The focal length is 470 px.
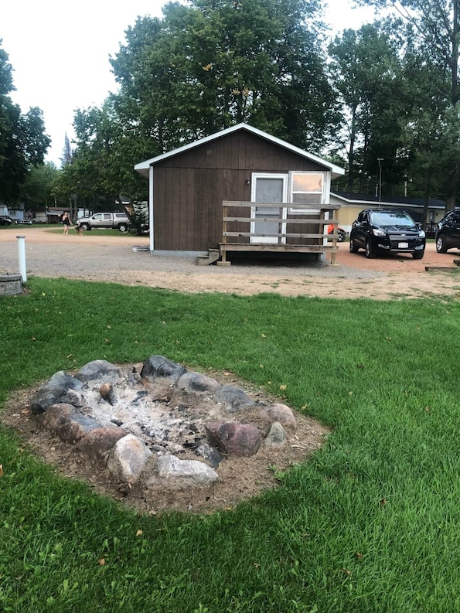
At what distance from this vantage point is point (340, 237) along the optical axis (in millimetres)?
27261

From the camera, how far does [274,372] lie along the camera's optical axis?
3998 mm

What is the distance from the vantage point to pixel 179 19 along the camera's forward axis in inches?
1066

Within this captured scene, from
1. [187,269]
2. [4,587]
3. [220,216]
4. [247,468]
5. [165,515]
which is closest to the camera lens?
[4,587]

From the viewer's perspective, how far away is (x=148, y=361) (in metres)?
3.90

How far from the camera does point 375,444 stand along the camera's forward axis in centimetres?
280

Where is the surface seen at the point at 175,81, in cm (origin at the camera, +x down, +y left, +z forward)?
(-1230, 296, 2591)

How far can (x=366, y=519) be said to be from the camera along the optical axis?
6.94ft

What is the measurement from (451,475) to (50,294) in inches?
226

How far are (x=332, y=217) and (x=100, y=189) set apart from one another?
3354 cm

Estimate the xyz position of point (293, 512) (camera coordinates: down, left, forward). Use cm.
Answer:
(94, -29, 217)

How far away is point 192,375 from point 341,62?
41719 mm

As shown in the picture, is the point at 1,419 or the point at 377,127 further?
the point at 377,127

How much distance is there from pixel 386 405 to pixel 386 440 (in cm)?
54

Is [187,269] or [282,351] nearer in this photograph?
[282,351]

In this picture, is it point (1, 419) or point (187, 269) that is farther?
point (187, 269)

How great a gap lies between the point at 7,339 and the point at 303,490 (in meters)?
3.45

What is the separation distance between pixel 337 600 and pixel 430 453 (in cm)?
127

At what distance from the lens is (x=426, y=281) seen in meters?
10.3

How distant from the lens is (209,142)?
1348cm

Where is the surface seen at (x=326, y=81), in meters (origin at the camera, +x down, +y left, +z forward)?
(-14.72, -6.32, 31.00)

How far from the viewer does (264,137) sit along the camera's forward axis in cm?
1329

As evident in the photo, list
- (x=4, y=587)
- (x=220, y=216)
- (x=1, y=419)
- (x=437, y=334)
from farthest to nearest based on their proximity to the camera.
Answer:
(x=220, y=216), (x=437, y=334), (x=1, y=419), (x=4, y=587)
